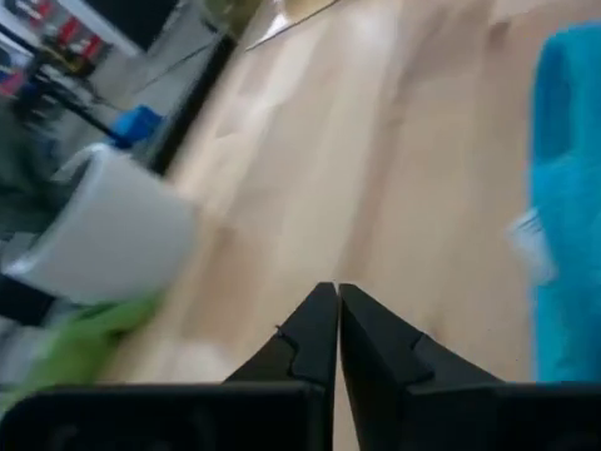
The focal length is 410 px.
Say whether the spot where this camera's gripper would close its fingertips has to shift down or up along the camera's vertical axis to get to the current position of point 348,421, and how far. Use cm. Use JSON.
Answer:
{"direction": "down", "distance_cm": 4.5}

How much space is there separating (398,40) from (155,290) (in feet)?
0.687

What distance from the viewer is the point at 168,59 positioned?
4431 millimetres

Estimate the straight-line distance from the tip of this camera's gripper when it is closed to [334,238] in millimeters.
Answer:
75

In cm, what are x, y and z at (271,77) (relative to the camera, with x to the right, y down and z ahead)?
(-2.3, -11.8, 32.3)

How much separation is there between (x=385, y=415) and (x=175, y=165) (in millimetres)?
332

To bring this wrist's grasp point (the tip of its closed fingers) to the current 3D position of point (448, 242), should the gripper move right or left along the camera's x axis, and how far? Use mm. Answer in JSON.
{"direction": "right", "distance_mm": 43}

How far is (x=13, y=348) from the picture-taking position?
8.380 feet

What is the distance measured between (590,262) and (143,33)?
5.584 meters

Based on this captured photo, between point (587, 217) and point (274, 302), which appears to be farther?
point (274, 302)

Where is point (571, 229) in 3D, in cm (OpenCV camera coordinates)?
(6.0, 0.1, 9.0)

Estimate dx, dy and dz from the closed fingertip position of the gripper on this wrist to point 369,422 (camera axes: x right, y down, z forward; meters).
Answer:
(0.003, 0.016, -0.035)

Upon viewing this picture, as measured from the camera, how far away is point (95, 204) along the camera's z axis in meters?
0.228

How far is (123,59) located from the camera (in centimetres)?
488.8

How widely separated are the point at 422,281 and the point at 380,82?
126 mm

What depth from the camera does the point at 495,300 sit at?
123 millimetres

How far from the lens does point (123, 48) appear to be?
4.793m

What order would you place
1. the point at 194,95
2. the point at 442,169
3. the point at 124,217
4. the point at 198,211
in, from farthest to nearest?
the point at 194,95 > the point at 198,211 > the point at 124,217 > the point at 442,169

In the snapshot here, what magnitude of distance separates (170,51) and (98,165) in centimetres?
487.0

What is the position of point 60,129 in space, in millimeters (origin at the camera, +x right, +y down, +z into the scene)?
(-2377, -950, 3990)

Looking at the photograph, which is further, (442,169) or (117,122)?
(117,122)

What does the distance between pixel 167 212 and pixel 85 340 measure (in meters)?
0.092

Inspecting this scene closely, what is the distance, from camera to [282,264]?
7.75 inches

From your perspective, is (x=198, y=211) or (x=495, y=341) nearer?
(x=495, y=341)

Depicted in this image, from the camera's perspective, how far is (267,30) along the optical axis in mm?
379

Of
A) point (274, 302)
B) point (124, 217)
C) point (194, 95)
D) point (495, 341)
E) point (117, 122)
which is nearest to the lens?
point (495, 341)

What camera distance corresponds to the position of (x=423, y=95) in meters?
0.192
